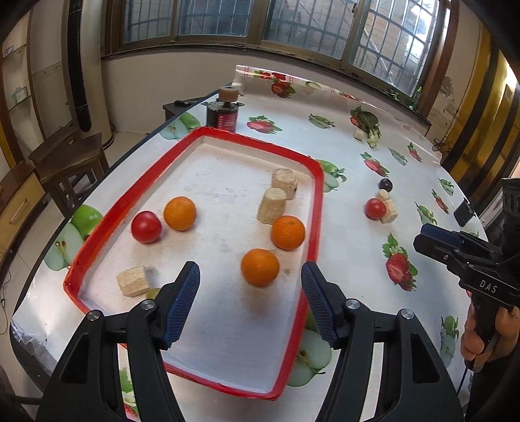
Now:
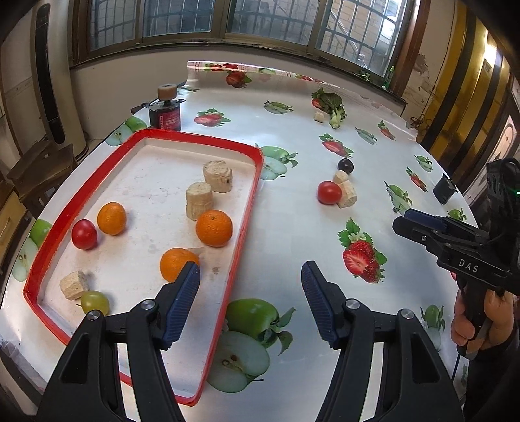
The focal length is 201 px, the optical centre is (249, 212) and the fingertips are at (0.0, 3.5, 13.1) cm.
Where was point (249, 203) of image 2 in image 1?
[316, 212]
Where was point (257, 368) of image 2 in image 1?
[321, 362]
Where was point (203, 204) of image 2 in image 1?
[279, 208]
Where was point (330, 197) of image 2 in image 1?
[377, 213]
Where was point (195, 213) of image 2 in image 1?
[268, 217]
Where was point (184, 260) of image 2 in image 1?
[269, 260]
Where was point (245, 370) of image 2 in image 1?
[311, 364]
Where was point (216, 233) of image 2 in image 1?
[294, 237]
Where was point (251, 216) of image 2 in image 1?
[319, 224]
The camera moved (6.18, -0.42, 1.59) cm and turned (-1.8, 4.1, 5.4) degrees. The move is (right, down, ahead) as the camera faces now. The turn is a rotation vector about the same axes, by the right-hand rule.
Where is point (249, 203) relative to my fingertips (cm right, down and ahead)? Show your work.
Same point in image 1: (316, 212)
Lens distortion: small
Without the rotation = (316, 212) rotated by (1.8, -4.1, -5.4) degrees = (300, 200)
Parallax in x = 300 − 249 = 51 px
Pixels from centre = 300 − 249 = 51 px
Depth = (focal length × move right − pixels from centre × move ahead) ÷ parallax = (201 × 6.18 − 51 × 1.59) ÷ 51 = (1242.18 − 81.09) ÷ 51 = 1161.09 ÷ 51 = 22.8 cm
Right of the camera = (x − centre x) × depth ÷ focal length = (249 − 249) × 22.8 ÷ 201 = 0.0 cm
Down from the camera = (y − centre y) × depth ÷ focal length = (203 − 212) × 22.8 ÷ 201 = -1.0 cm
From the fingertips = (right, down, depth) − fingertips = (0.0, -1.0, 22.8) − (0.0, 3.5, 13.1) = (0.0, -4.5, 9.7) cm
If I closed now, would that point be between the fingertips? no
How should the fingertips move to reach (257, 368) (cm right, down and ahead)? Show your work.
Same point in image 1: (321, 362)
Lens distortion: too large to triangulate
Depth by eye ≈ 13.1 cm
Right of the camera ≈ 0.6 cm
Down from the camera ≈ 13.1 cm
From the fingertips = (right, down, depth) − fingertips = (0.6, 13.1, 13.1) − (0.0, 3.5, 13.1) = (0.6, 9.6, 0.0) cm
If I closed now, would that point be between the fingertips? no
